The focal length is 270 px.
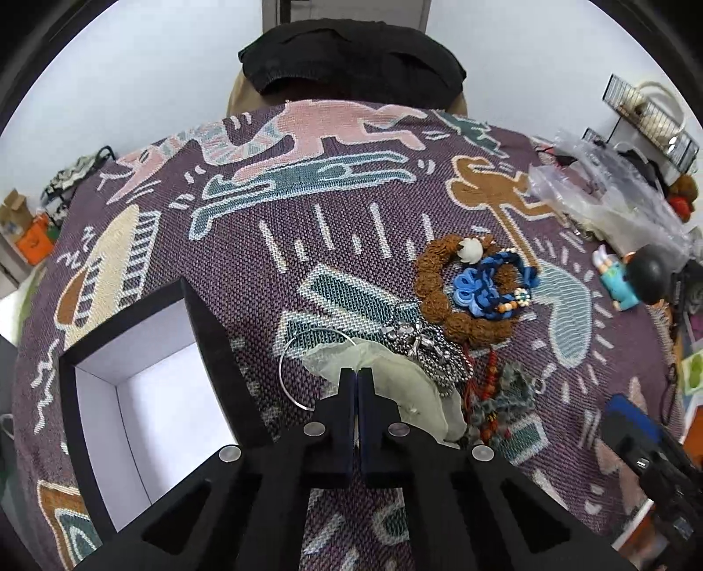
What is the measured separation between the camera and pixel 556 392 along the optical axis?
153mm

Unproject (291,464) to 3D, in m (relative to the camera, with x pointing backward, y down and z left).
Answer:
(-0.063, 0.043, 0.017)

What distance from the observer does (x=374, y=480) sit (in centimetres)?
6.5

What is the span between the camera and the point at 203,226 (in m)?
0.205

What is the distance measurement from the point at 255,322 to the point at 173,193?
200 millimetres

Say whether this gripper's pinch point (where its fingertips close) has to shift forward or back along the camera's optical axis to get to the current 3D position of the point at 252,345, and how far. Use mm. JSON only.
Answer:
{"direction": "forward", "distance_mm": 29}

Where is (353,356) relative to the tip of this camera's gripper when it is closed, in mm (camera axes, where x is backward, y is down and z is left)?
(-12, -7, 0)

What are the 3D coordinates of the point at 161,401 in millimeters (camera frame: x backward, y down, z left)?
(-130, 60, 121)

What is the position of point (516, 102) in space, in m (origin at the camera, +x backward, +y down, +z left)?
(-0.666, -0.768, -0.616)

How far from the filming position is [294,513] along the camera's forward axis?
0.048 m

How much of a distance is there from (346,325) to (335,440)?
98 mm

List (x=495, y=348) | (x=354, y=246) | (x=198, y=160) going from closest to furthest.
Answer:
(x=495, y=348) → (x=354, y=246) → (x=198, y=160)

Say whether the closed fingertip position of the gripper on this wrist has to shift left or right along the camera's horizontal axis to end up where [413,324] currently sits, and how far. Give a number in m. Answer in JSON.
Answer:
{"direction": "right", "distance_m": 0.037}

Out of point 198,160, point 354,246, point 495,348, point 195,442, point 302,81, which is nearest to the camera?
point 195,442

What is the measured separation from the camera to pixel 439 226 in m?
0.221

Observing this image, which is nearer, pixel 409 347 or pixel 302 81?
pixel 409 347

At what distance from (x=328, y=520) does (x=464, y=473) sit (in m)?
0.096

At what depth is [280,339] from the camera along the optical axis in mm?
162

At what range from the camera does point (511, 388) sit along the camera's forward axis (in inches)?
5.96

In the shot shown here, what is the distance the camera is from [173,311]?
0.378ft

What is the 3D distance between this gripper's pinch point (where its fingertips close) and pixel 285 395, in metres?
0.045

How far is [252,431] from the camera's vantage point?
0.359ft

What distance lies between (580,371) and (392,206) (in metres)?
0.220

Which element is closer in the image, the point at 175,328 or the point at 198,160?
the point at 175,328

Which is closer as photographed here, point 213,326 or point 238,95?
point 213,326

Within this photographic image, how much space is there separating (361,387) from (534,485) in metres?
0.075

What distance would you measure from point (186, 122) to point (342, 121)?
2.939 feet
